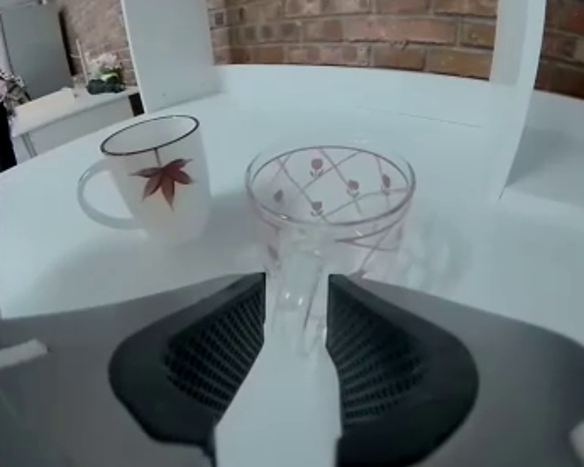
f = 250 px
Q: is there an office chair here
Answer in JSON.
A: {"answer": false}
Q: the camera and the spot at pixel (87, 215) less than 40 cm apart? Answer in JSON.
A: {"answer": true}
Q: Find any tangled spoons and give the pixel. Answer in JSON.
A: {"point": null}
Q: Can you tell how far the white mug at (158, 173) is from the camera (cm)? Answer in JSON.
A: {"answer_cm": 16.0}
